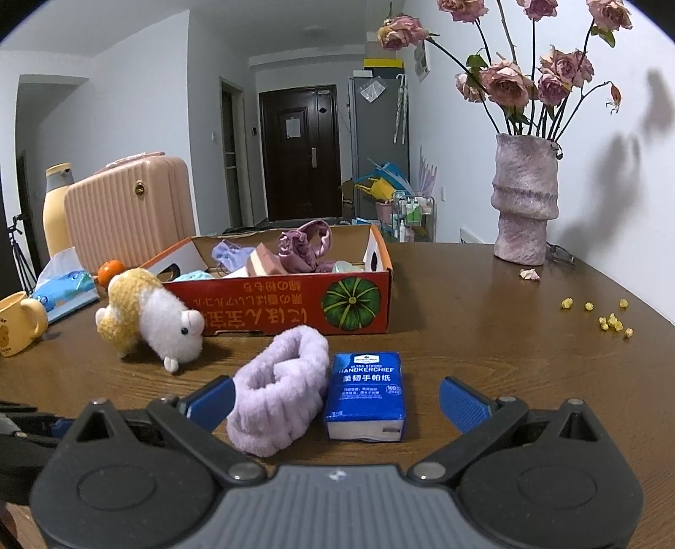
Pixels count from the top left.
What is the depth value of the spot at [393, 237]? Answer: Roughly 224.5 cm.
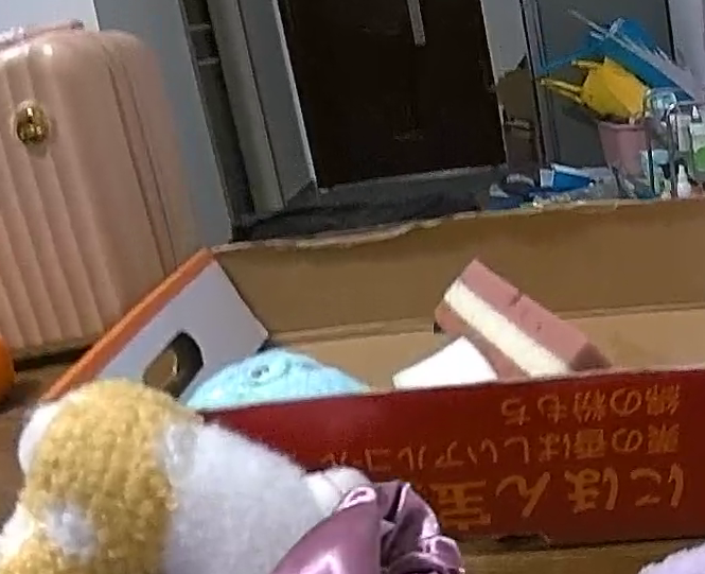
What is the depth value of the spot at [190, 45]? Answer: Roughly 351.7 cm.
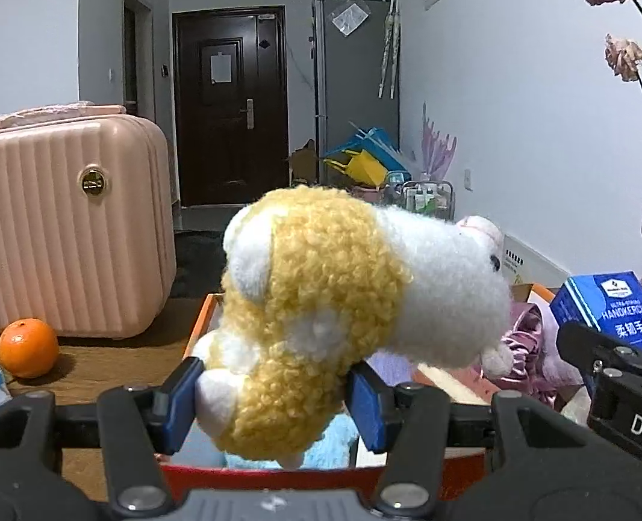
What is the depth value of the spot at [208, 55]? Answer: Roughly 422.7 cm.
